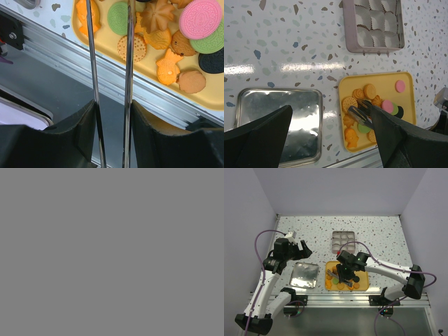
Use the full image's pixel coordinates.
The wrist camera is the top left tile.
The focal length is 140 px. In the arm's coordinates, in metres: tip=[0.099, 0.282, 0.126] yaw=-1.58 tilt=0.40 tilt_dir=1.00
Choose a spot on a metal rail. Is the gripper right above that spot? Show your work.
Metal rail: at (105, 70)
Where the gripper would land: (135, 59)
Error right in the picture ~ -0.063 m
Error up in the picture ~ -0.042 m
Picture right, in the arm's axes = (cos(yaw), sin(yaw)) = (cos(-1.58), sin(-1.58)) = (-0.009, -1.000)
Picture up, in the arm's axes = (-sin(yaw), cos(yaw)) = (1.000, -0.009)
Move = error right * picture right + error up * picture up = -0.063 * (-0.009, -1.000) + (-0.042) * (1.000, -0.009) = (-0.041, 0.063) m
Target = tip + move = (0.099, 0.282) + (-0.041, 0.063) = (0.058, 0.345) m
Length of the move = sqrt((-0.041)**2 + 0.063**2) = 0.075 m
Lined up (within 0.02 m)? 0.075 >= 0.02, so no
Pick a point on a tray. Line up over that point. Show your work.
Tray: at (217, 94)
Where the gripper would land: (135, 59)
Error right in the picture ~ 0.142 m
Error up in the picture ~ -0.048 m
Picture right, in the arm's axes = (cos(yaw), sin(yaw)) = (cos(-1.58), sin(-1.58)) = (-0.009, -1.000)
Picture up, in the arm's axes = (-sin(yaw), cos(yaw)) = (1.000, -0.009)
Move = error right * picture right + error up * picture up = 0.142 * (-0.009, -1.000) + (-0.048) * (1.000, -0.009) = (-0.049, -0.142) m
Target = tip + move = (0.099, 0.282) + (-0.049, -0.142) = (0.050, 0.140) m
Length of the move = sqrt((-0.049)**2 + (-0.142)**2) = 0.150 m
Lined up before the move (within 0.02 m)? 0.150 >= 0.02, so no
